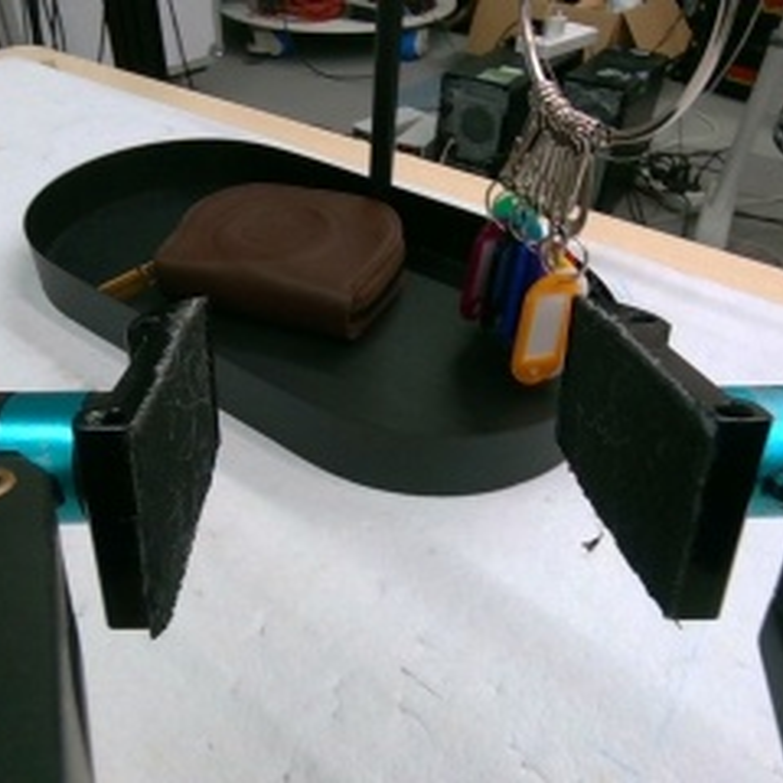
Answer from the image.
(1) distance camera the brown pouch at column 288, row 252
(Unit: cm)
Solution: 31.6 cm
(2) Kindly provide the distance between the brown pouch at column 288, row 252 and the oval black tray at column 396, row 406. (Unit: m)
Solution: 0.089 m
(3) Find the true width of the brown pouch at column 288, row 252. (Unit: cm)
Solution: 10.9 cm
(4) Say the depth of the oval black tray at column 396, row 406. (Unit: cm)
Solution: 28.1 cm
